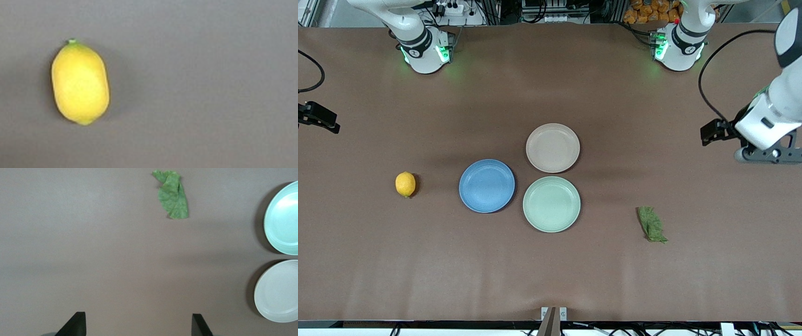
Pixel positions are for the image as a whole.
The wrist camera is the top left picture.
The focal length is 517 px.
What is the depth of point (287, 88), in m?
0.60
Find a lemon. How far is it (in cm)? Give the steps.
Pixel: (80, 82)
Endpoints: (80, 43), (80, 124)
Size in the image = 124 - 43 = 81 px
True size: about 8.8 cm
Depth = focal length * true size / size in the image = 517 * 8.8 / 81 = 56.2 cm
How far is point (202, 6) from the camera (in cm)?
58.1
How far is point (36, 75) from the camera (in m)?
0.59
